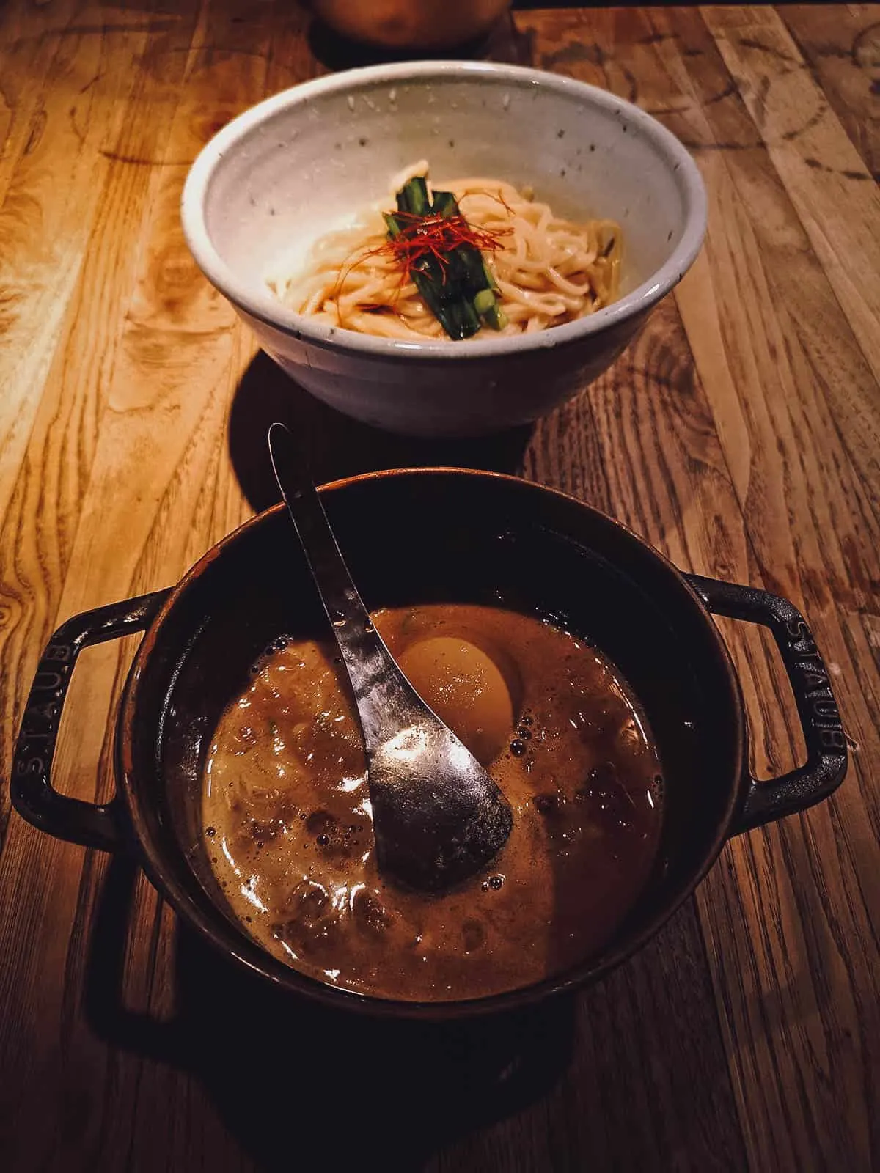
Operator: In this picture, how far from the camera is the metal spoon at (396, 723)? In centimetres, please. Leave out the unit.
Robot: 26.9
